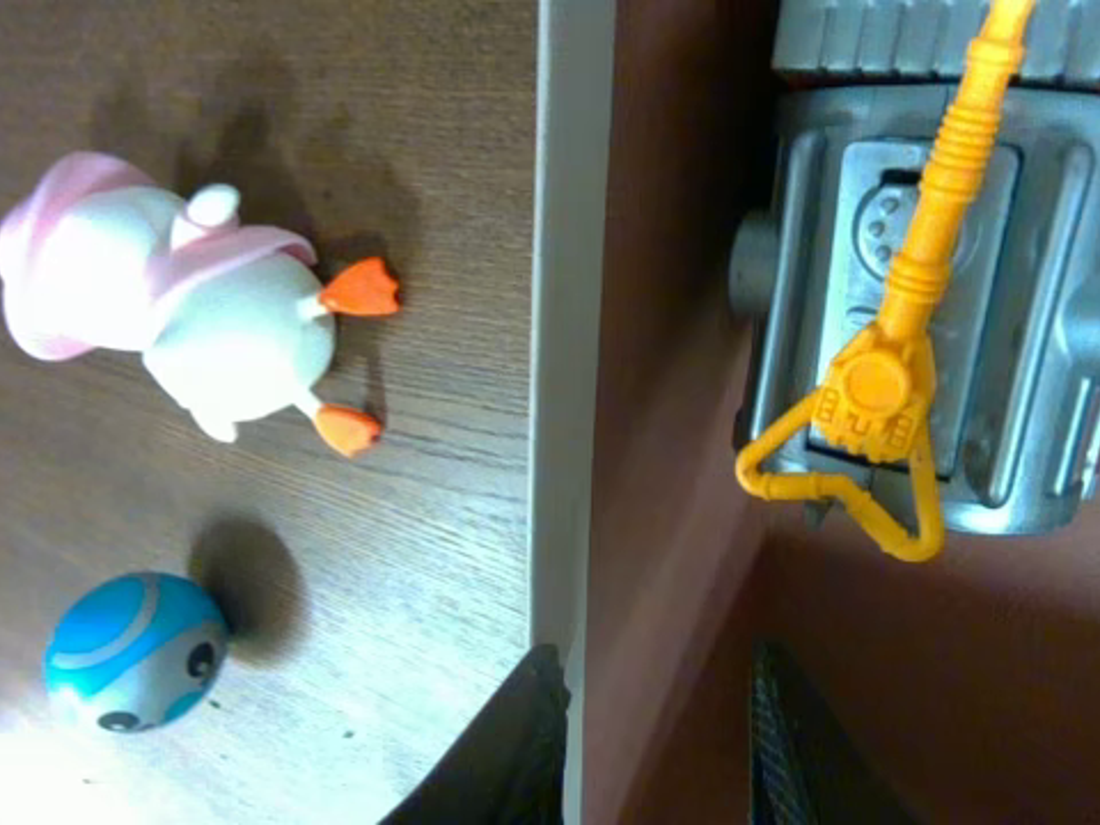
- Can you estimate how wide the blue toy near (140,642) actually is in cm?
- I'd say 5.6 cm.
